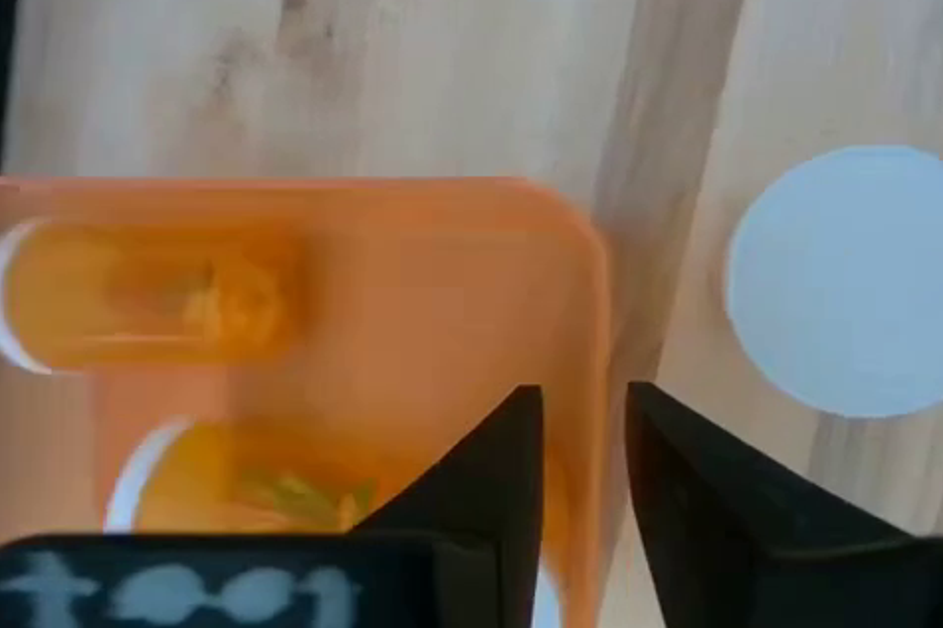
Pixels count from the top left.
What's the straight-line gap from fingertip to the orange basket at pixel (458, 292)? ~8.7 cm
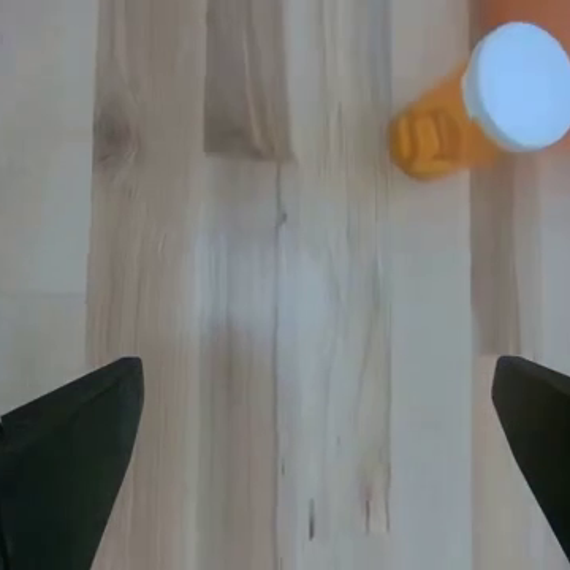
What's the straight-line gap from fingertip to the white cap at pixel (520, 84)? ~13.9 cm
